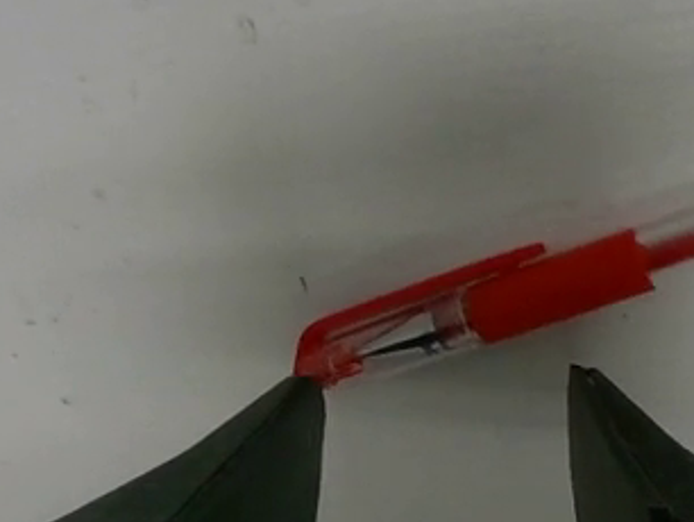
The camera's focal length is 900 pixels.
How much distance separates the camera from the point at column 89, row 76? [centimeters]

16.1 centimeters.

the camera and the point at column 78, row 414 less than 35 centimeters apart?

Yes.

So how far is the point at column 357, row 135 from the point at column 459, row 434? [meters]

0.058 meters.

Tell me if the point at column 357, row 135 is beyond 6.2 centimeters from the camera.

Yes.

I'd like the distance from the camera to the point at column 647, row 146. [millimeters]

135 millimeters.

